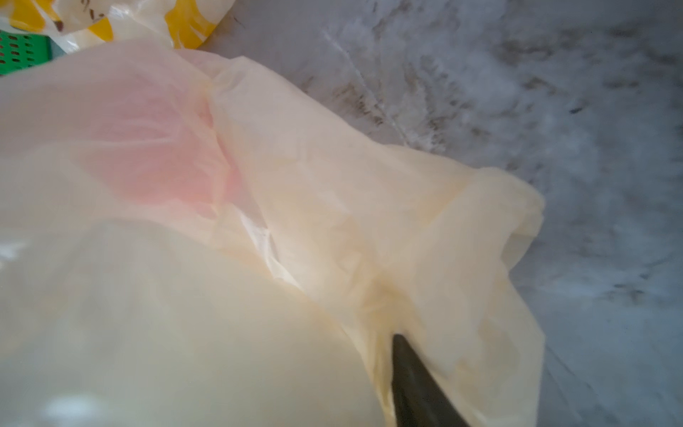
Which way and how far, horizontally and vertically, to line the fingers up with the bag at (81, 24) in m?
left 0.16, up 0.12
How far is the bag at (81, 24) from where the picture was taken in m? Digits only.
0.14
